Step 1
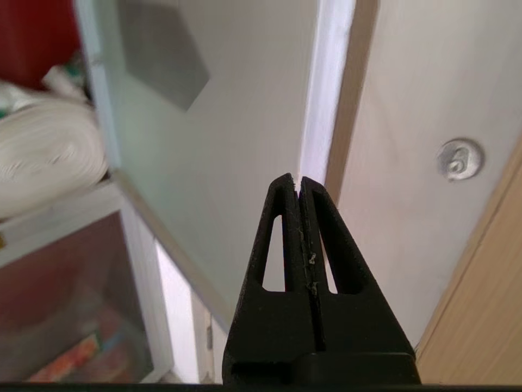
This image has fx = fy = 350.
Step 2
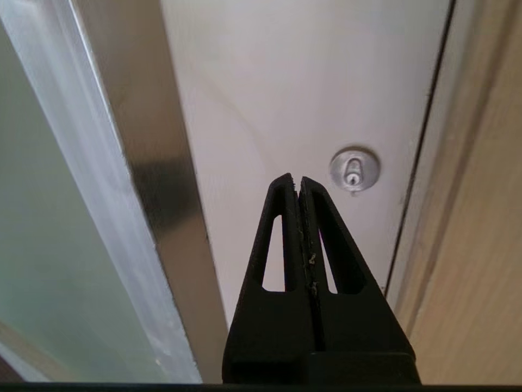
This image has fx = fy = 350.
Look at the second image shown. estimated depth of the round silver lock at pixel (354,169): 35 centimeters
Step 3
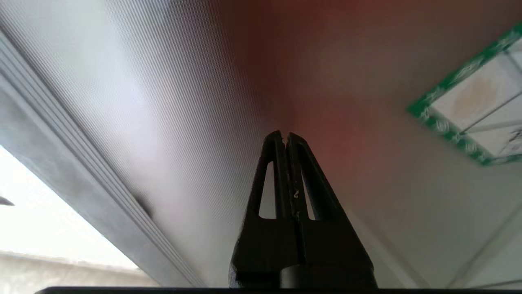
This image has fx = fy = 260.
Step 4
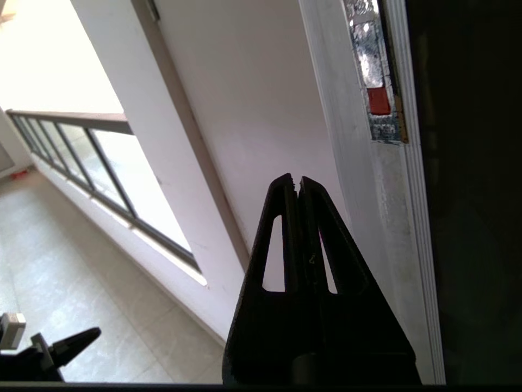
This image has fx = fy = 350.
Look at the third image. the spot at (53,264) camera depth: 153 centimeters
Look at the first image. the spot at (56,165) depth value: 71 centimeters
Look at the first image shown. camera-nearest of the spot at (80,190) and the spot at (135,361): The spot at (80,190)
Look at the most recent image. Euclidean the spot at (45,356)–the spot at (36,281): 318 centimeters
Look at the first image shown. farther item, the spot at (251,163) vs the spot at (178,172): The spot at (178,172)
